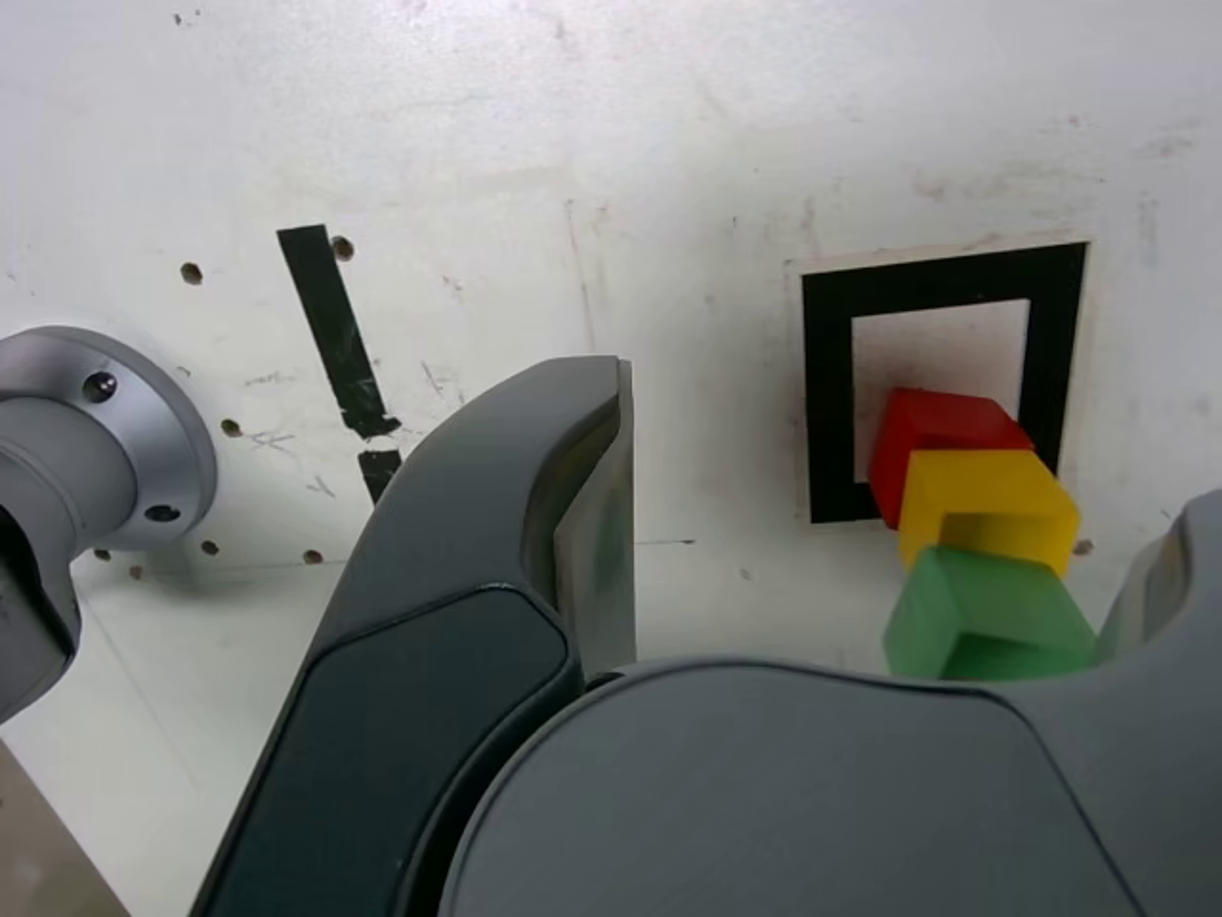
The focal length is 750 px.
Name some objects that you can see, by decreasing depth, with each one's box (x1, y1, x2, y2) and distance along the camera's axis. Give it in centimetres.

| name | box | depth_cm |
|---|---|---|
| red block | [869, 388, 1033, 529] | 25.6 |
| yellow block | [899, 451, 1079, 575] | 21.4 |
| green block | [884, 546, 1096, 680] | 19.3 |

